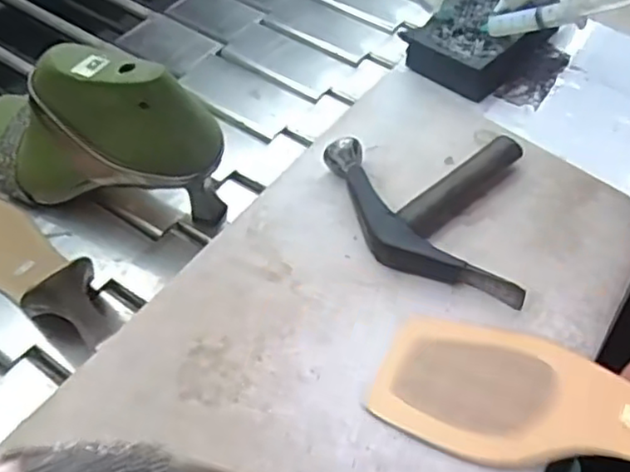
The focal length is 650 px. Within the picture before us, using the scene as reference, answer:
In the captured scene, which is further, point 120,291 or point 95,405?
point 120,291

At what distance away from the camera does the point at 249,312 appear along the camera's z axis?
0.415 meters

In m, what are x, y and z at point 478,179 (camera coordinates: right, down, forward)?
(0.113, -0.039, 0.435)

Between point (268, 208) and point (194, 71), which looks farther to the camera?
point (194, 71)

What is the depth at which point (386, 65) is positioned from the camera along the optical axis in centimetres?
62.8

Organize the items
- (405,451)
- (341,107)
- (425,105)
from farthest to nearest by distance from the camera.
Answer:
(341,107)
(425,105)
(405,451)

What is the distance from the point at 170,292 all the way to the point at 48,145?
0.151 metres

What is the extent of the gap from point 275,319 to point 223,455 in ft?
0.267

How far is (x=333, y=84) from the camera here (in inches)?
24.59

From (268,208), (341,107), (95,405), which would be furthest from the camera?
(341,107)

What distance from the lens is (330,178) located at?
1.547 ft

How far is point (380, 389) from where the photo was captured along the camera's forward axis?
37.8cm

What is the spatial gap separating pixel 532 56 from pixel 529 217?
0.176 metres

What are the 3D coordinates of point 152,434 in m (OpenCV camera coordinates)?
(-0.084, 0.106, 0.383)

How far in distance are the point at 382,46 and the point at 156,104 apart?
11.32 inches

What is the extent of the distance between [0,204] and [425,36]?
0.357 meters

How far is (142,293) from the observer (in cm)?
50.5

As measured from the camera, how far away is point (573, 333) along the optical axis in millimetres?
383

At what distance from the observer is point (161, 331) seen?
1.364ft

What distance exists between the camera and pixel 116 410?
39.2 cm

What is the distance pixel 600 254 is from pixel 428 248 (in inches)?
4.72

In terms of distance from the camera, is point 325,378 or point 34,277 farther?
point 34,277

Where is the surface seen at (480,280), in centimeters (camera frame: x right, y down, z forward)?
(10.4, 2.8, 39.8)
